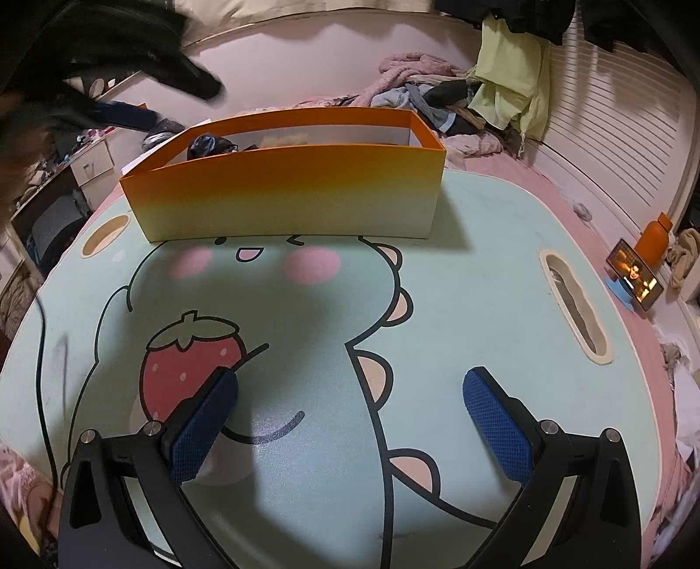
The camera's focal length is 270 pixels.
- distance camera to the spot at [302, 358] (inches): 4.9
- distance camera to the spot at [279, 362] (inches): 4.8
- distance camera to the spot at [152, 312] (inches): 5.6
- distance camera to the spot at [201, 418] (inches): 3.0
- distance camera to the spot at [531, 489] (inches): 1.6
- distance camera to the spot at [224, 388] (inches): 3.8
